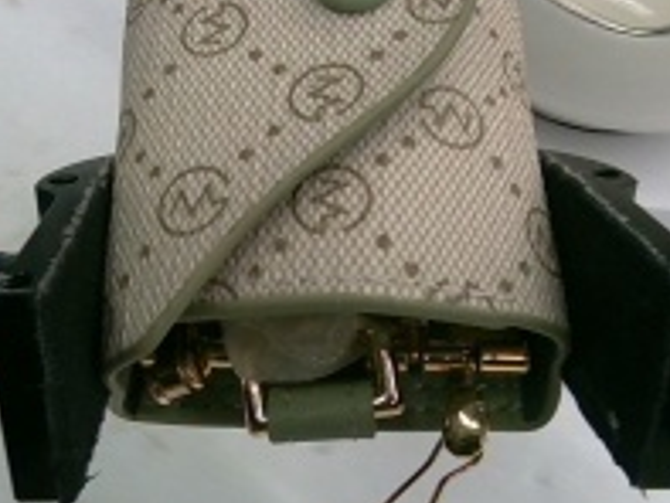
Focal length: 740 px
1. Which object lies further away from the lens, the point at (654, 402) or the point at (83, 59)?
The point at (83, 59).
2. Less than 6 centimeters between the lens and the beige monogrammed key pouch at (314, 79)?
No.
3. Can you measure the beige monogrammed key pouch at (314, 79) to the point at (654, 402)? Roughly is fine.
5 centimeters.
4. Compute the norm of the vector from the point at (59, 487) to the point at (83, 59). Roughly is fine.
22 centimeters.
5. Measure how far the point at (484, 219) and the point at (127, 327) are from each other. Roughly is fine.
4 centimeters.
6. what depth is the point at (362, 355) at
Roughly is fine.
9 centimeters.
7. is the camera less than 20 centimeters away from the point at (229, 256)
Yes.
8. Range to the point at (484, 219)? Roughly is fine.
9 centimeters.
